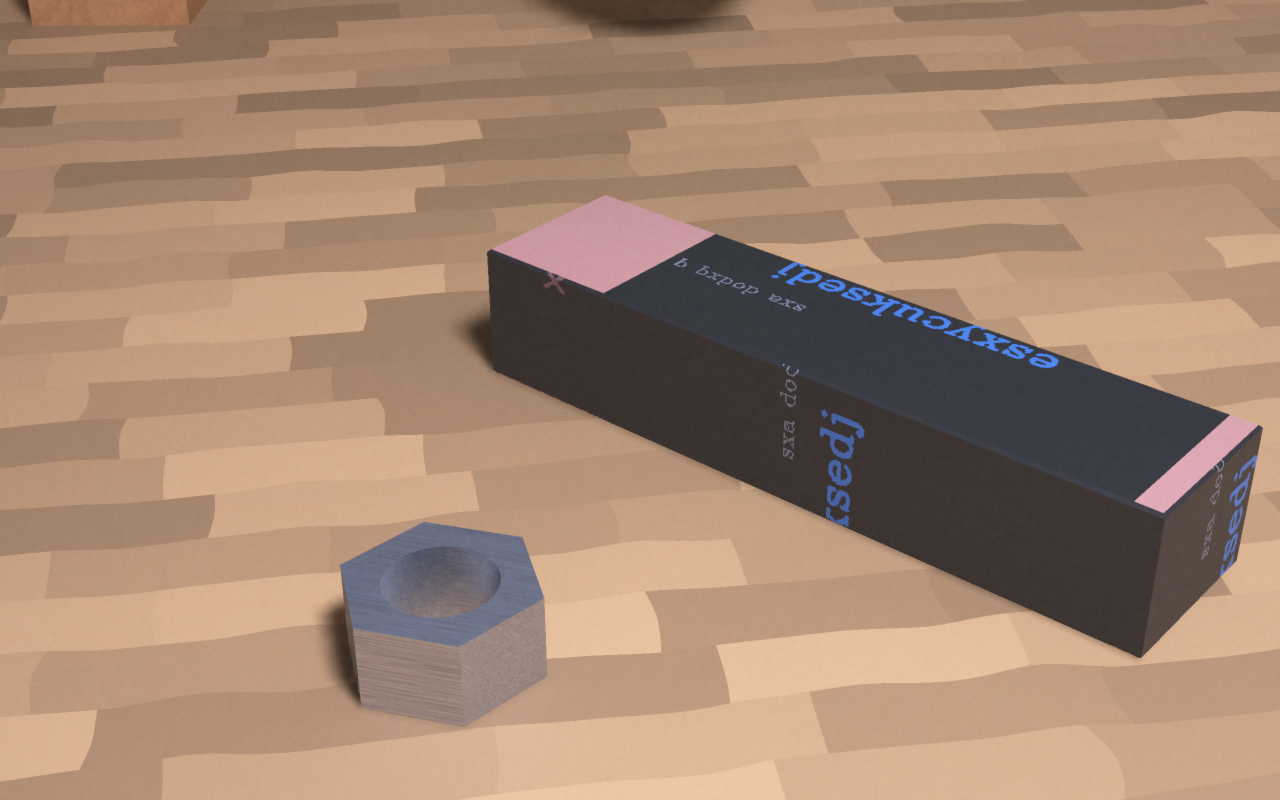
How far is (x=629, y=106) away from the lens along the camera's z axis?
651 millimetres

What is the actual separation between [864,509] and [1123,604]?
0.065m

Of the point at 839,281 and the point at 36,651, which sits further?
the point at 839,281

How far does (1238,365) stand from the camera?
486 millimetres

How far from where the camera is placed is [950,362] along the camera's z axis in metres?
0.414

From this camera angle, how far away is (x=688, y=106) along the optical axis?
0.651m

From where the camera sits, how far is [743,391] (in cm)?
42.4

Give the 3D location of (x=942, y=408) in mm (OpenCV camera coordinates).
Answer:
(66, 2, 396)

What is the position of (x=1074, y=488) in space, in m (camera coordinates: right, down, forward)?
(0.089, 0.018, 0.372)

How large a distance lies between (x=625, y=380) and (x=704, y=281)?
31 millimetres

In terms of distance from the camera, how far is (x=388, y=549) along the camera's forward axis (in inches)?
14.92

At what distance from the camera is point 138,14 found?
0.728 m

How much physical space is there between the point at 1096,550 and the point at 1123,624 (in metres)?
0.017

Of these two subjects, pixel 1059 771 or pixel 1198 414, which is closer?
pixel 1059 771

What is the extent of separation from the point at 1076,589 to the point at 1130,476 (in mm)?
28

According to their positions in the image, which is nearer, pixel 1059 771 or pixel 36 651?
pixel 1059 771

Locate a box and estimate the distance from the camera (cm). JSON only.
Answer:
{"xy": [883, 416], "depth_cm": 39.9}

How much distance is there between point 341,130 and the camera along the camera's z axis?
633 millimetres
